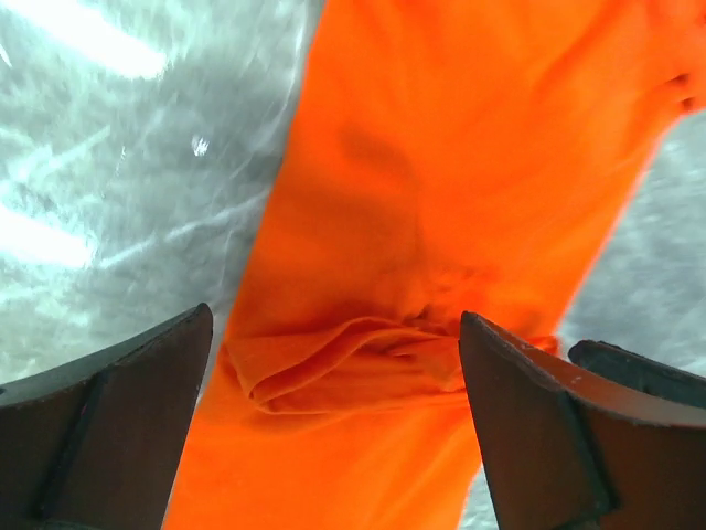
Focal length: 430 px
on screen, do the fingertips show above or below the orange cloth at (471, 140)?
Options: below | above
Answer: below
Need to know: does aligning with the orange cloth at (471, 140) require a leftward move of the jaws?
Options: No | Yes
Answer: No
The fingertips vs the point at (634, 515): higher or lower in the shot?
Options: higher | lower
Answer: higher
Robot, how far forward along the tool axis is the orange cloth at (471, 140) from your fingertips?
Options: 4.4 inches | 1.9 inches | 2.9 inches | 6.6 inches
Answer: 4.4 inches
